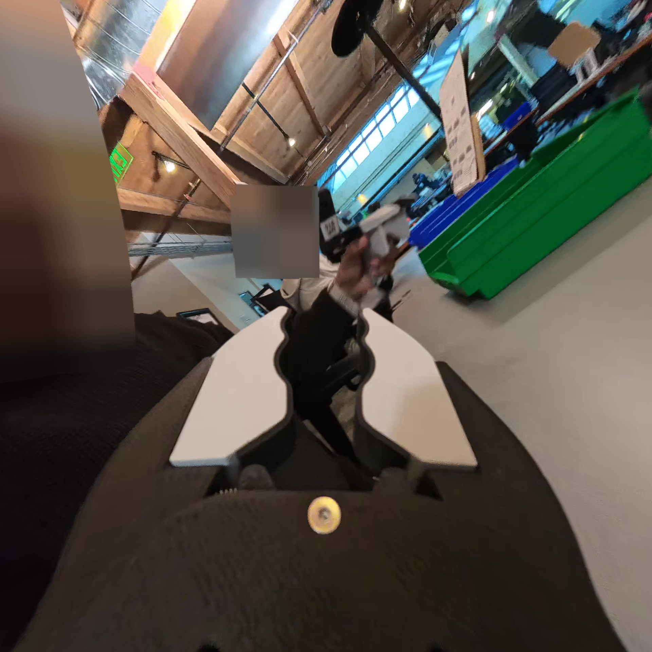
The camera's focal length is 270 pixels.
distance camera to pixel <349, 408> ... 2.33 meters
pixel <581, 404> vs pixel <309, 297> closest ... pixel <581, 404>
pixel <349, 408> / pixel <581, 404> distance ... 2.23 meters
